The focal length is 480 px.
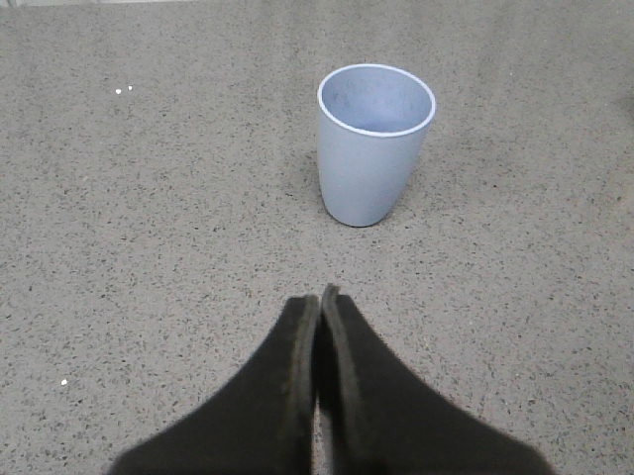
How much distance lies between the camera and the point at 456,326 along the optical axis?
0.332 m

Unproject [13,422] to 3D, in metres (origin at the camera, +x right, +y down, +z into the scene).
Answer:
(-0.171, 0.116, 0.273)

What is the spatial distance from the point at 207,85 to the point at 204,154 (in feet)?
0.338

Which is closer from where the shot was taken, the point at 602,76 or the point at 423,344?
the point at 423,344

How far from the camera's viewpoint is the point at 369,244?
14.67 inches

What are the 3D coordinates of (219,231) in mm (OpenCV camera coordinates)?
(-75, 12, 372)

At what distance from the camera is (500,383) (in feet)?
1.011

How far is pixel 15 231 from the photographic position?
0.359 meters

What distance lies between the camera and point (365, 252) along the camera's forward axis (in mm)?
367

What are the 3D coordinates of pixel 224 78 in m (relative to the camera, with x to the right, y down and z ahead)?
(-0.096, -0.141, 0.500)

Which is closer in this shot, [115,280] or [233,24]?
[115,280]

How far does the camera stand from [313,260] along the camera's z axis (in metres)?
0.359

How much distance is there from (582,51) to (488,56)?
0.402 ft

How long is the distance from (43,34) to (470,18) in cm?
50.2

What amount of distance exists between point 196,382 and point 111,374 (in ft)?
0.168

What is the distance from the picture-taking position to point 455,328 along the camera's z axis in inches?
13.05

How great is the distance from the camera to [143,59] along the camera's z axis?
20.13 inches

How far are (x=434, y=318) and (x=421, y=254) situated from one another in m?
0.054

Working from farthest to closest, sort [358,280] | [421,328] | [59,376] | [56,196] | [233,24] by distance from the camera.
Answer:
1. [233,24]
2. [56,196]
3. [358,280]
4. [421,328]
5. [59,376]

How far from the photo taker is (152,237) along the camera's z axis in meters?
0.363

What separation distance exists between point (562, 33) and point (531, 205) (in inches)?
12.72

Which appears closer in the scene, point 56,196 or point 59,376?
point 59,376

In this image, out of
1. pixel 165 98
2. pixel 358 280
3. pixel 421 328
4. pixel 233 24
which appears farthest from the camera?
pixel 233 24
